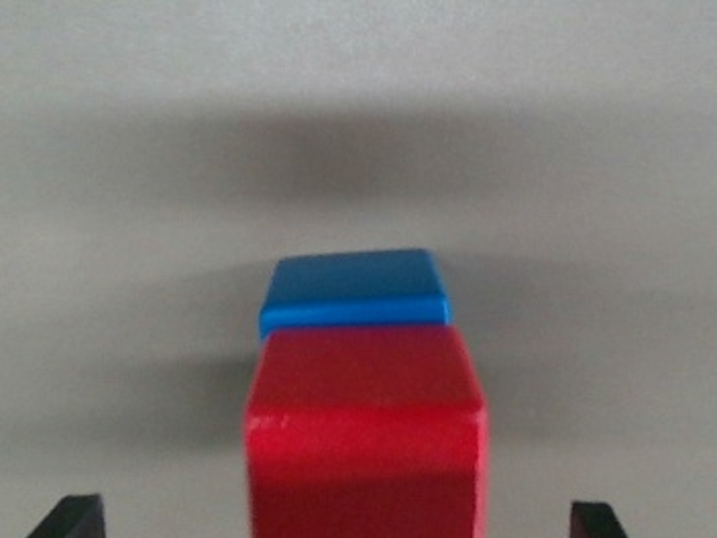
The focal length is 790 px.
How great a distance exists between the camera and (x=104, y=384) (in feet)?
0.856

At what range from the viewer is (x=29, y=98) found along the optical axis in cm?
23.6

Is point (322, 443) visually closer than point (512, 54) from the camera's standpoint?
Yes

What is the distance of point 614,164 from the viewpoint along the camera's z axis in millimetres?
242

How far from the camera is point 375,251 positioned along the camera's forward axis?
0.815 ft

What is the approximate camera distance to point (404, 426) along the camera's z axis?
16.3 cm

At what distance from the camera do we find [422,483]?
0.165m

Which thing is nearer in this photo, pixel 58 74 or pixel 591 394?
pixel 58 74

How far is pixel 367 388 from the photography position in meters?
0.173

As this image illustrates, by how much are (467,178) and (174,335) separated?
10.6 cm

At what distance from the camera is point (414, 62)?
233 millimetres

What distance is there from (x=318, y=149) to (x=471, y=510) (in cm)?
11.9

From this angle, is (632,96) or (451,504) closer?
(451,504)

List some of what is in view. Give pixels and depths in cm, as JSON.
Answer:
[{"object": "red block", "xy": [365, 494], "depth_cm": 16.6}, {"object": "blue block", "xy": [355, 290], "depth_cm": 21.7}]

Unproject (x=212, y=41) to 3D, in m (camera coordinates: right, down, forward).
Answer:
(-0.043, -0.067, 0.231)

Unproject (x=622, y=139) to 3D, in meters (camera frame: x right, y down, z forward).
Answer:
(0.082, -0.040, 0.240)

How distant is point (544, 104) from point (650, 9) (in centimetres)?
4.2

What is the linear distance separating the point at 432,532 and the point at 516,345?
10.2 centimetres
